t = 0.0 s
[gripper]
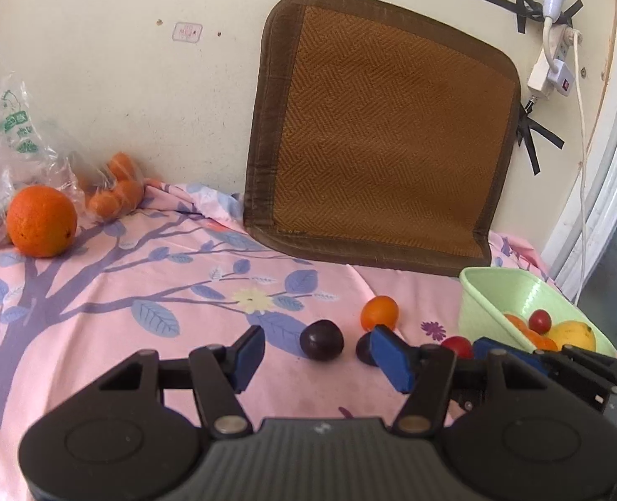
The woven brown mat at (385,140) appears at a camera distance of 37 cm.
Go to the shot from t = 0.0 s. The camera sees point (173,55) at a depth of 28 cm.
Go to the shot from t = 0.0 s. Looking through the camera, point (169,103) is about 31 cm away.
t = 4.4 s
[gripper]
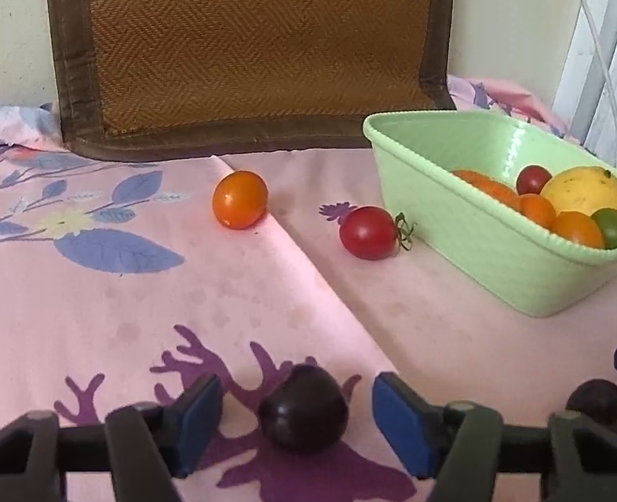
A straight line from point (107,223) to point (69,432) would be 18 cm long.
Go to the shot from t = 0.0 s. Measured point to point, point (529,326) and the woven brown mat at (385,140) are 29 cm apart.
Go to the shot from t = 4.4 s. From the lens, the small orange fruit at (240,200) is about 25 cm away.
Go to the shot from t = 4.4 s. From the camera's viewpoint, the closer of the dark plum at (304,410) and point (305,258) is the dark plum at (304,410).
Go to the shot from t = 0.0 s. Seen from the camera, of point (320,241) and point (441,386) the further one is point (320,241).
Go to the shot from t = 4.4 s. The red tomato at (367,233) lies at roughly 24 cm from the camera.
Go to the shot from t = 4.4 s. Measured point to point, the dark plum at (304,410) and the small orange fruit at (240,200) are 13 cm apart.
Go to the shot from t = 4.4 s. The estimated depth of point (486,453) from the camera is 8 cm.
